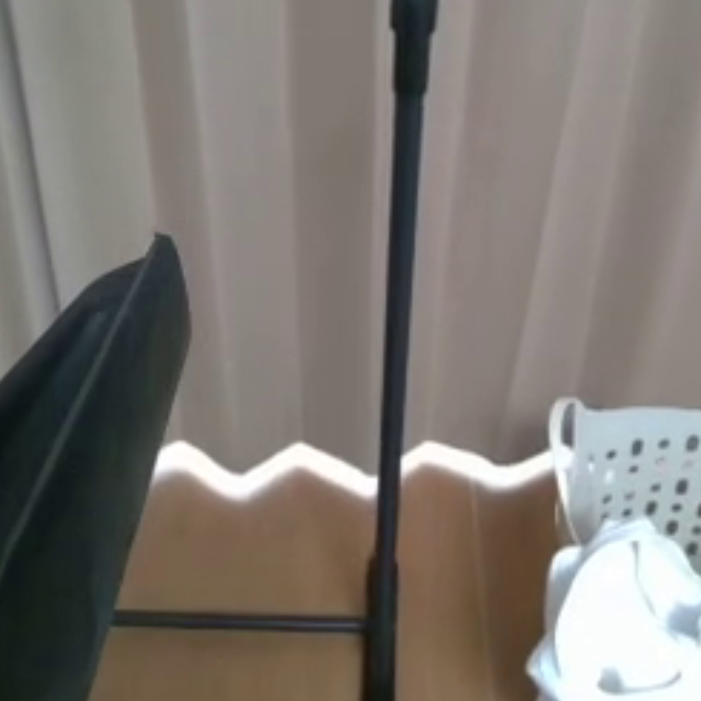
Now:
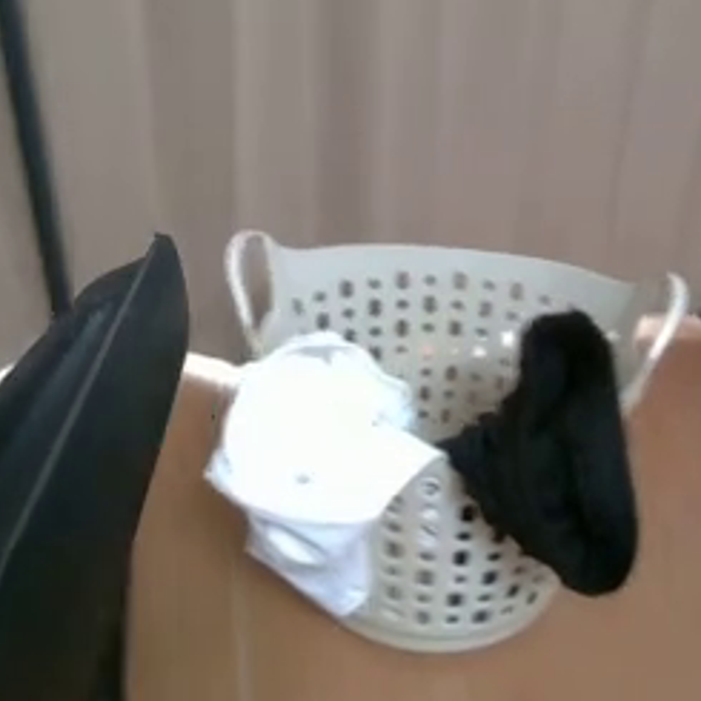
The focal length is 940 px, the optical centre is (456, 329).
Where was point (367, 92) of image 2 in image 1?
[666, 243]
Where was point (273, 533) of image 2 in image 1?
out of view
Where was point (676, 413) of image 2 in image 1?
out of view
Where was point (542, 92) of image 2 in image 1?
out of view
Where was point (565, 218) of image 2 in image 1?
out of view
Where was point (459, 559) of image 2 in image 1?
out of view
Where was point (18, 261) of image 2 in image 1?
[308, 361]
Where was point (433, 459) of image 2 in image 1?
out of view
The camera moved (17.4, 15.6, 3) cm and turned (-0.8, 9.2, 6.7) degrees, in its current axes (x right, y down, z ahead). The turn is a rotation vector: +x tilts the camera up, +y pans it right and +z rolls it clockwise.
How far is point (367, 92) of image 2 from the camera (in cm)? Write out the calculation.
Match in image 1: (666, 243)
Lens distortion: small
Without the rotation = (666, 243) rotated by (0.8, -9.2, -6.7) degrees = (500, 217)
Shift in x = 500 - 367 = 133 px
Pixels from centre = 500 - 456 = 44 px
Depth = (focal length · move right - pixels from centre · move ahead) / shift = (940 · 17.4 - 44 · 3) / 133 = (16356 - 132) / 133 = 16224 / 133 = 122.0 cm
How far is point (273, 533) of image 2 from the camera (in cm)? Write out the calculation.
Match in image 1: out of view, so can't triangulate
Depth by eye ≈ 79.1 cm
